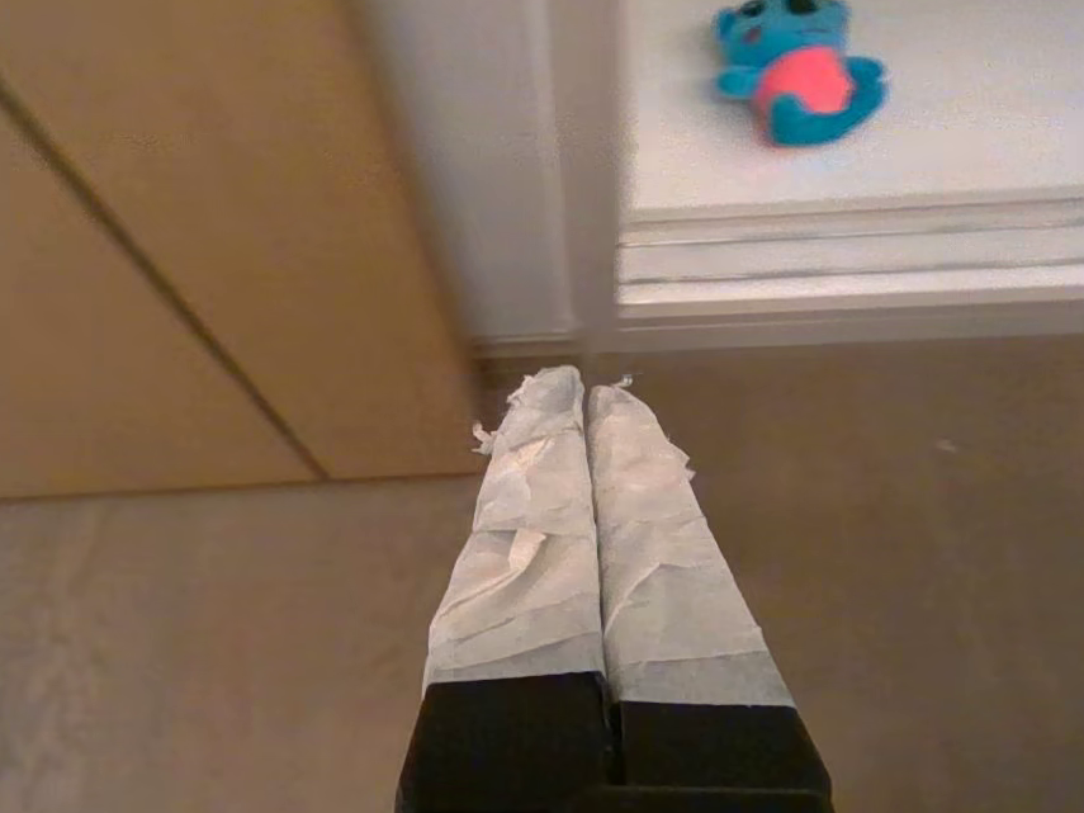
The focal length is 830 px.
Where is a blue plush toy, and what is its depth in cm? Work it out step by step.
Location: (809, 86)
Edges: (737, 100), (846, 33)
Span in the image = √((846 − 737)² + (100 − 33)²) = 128 px
Actual span ≈ 11.2 cm
Depth = focal length × actual span / span in the image = 830 × 11.2 / 128 = 72.6 cm
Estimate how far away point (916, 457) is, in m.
0.71
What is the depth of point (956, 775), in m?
0.61
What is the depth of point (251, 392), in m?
0.58
